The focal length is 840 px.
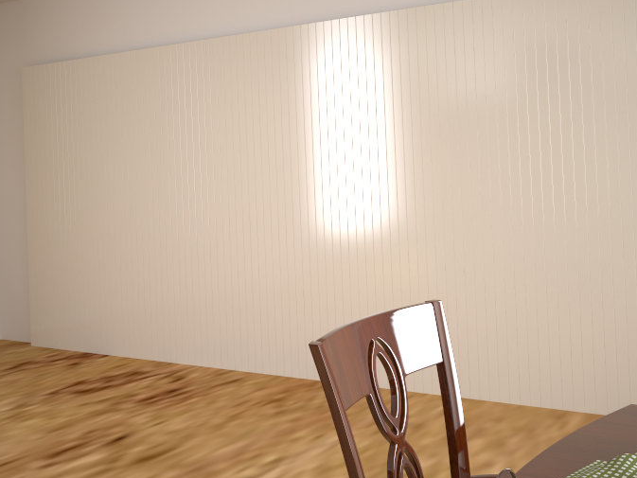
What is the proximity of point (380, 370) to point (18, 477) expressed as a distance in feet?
6.01

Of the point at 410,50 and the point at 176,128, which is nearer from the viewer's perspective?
the point at 410,50

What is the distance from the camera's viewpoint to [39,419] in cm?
418

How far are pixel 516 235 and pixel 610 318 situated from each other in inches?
21.9

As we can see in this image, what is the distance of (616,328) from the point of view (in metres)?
3.74

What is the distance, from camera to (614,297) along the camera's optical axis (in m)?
3.73

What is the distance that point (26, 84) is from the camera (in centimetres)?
583

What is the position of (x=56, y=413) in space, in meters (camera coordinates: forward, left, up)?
(4.28, 1.29, -0.85)

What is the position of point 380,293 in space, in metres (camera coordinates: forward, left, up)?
(4.39, -0.33, -0.28)

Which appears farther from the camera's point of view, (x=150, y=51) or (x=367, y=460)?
(x=150, y=51)

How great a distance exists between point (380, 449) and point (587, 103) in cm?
175

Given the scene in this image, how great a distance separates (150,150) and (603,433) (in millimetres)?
4350

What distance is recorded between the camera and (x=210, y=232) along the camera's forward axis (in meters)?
5.01

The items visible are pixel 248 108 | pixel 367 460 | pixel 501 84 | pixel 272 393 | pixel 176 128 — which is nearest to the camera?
pixel 367 460

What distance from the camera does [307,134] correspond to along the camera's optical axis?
4558 millimetres

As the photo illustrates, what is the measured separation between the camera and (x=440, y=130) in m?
4.11

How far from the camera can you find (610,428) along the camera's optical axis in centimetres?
123

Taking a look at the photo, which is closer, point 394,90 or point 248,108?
point 394,90

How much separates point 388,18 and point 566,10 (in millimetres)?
928

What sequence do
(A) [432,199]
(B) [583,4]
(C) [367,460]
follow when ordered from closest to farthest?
1. (C) [367,460]
2. (B) [583,4]
3. (A) [432,199]

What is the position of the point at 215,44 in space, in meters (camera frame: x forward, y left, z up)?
(4.86, 0.61, 1.14)

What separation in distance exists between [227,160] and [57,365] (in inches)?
67.1

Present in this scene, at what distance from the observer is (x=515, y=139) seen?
3903mm
